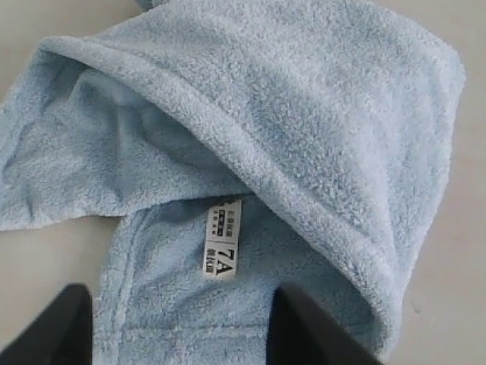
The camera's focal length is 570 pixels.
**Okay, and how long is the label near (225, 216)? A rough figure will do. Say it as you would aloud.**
Two inches

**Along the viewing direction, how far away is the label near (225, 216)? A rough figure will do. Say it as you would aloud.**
Fourteen inches

